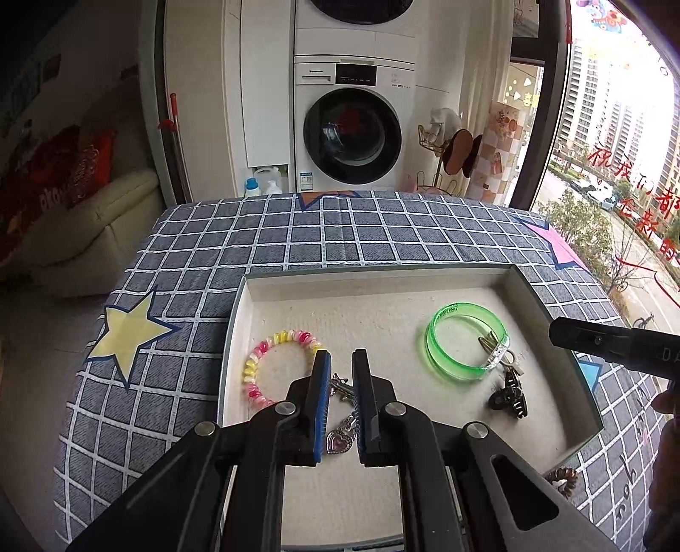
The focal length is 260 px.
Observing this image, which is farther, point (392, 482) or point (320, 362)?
point (392, 482)

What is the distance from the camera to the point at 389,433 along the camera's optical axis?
73 millimetres

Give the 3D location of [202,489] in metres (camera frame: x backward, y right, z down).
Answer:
(-0.041, -0.033, 0.046)

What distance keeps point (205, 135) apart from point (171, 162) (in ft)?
0.701

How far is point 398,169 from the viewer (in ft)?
4.297

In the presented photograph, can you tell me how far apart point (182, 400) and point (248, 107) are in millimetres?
1351

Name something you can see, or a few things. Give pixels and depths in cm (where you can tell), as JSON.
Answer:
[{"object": "silver spiked hair clip", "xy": [340, 384], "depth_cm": 18.2}, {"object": "pink-and-yellow spiral bead bracelet", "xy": [272, 365]}, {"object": "shallow beige felt-lined tray", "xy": [374, 280], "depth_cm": 24.5}]

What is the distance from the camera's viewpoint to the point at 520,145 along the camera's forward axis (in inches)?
30.99

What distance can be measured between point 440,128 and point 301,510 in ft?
4.620

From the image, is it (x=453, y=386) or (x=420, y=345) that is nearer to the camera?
(x=453, y=386)

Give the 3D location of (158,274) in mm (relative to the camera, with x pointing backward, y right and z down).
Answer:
(-269, -231, -19)

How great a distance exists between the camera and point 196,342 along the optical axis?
0.210 metres

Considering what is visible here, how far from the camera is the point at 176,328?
0.219m

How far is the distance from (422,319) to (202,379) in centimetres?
20.2

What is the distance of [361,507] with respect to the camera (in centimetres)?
12.5

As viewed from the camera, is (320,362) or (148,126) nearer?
(320,362)

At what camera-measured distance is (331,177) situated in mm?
1259

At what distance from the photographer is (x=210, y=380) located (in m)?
0.186
